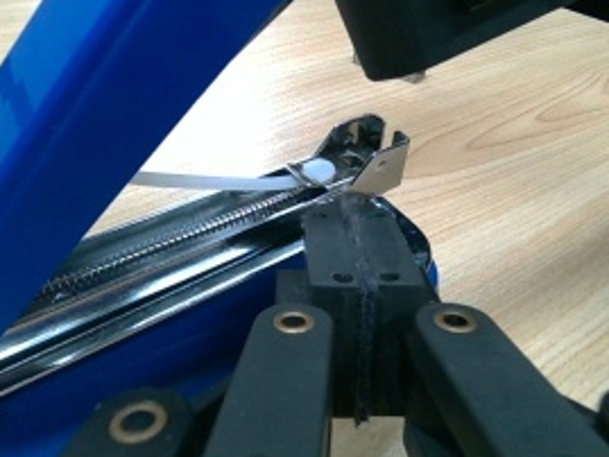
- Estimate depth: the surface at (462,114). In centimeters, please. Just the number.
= 22.0
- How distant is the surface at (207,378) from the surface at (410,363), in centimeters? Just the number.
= 3.9
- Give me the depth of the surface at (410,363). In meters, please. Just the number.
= 0.075
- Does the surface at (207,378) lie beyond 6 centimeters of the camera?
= yes
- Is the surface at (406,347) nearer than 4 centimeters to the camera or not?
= no
